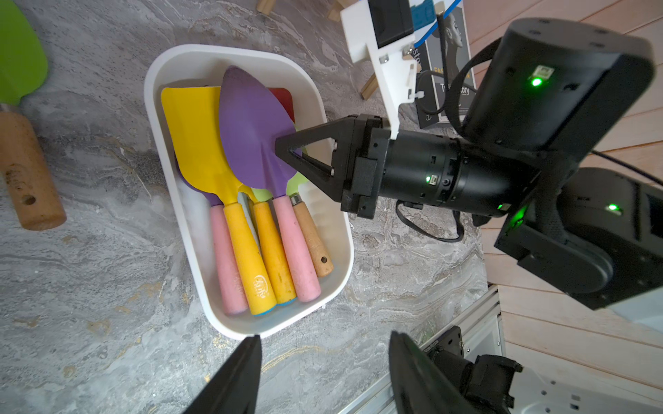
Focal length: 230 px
### Would it be wrong to say the gripper is to the right of the purple shovel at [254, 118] in the wrist camera image?
no

### Sliding a ruler held flat across the picture from its top edge downward, which of the pink handle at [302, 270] or the purple shovel does the ruler reach first?
the purple shovel

